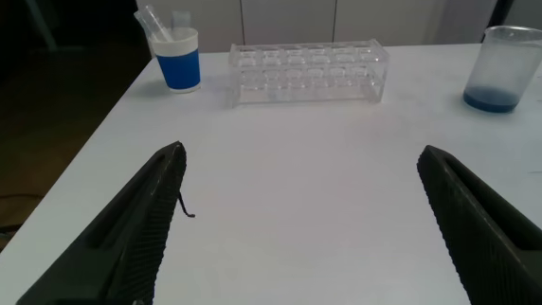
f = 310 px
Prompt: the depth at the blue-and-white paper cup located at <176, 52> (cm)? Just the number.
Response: 48.1

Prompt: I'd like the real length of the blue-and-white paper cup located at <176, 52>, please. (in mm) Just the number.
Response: 104

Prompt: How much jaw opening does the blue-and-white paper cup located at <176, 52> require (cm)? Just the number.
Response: 6.4

